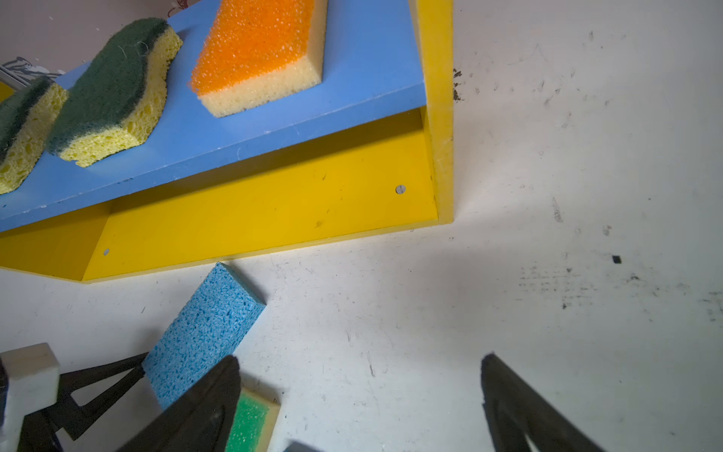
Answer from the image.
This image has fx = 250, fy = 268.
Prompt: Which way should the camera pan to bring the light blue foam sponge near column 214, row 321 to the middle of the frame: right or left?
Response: left

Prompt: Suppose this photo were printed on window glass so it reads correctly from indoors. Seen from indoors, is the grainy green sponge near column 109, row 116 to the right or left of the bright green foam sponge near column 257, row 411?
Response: left

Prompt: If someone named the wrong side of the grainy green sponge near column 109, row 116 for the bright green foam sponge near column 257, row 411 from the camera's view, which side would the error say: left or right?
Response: left

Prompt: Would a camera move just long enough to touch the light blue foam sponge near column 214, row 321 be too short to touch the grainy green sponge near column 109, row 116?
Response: no

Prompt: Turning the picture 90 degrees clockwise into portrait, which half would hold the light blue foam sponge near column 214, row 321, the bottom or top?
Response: top

